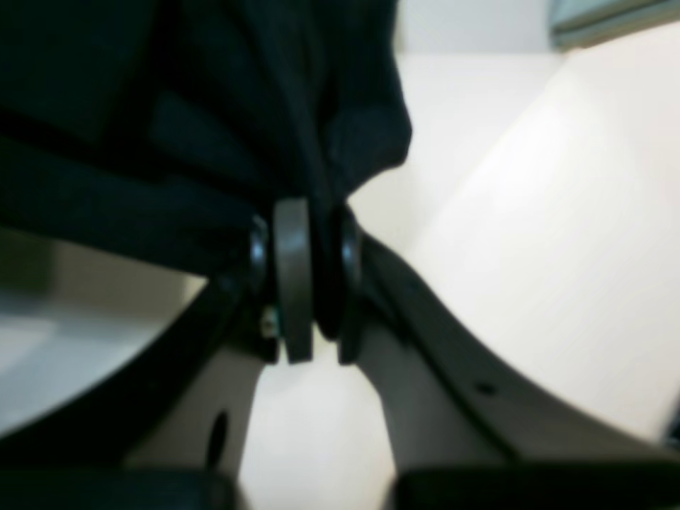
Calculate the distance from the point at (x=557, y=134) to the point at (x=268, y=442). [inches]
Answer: 10.6 in
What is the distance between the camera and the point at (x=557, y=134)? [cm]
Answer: 26.3 cm
